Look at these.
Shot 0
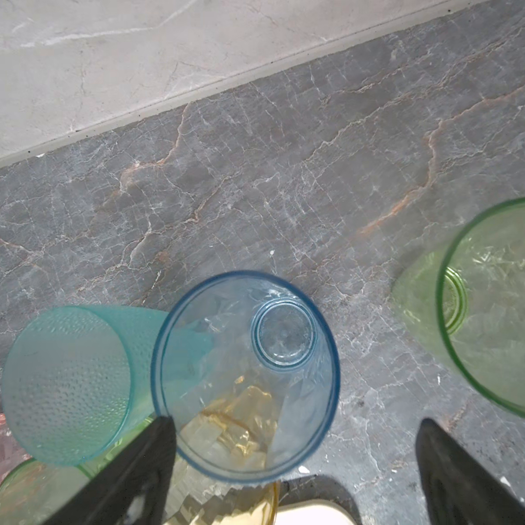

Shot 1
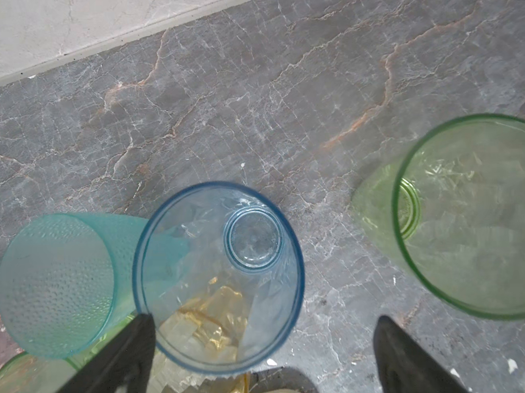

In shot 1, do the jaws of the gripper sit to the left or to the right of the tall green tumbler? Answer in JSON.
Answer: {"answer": "right"}
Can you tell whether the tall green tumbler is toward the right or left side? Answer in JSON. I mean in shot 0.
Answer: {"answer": "left"}
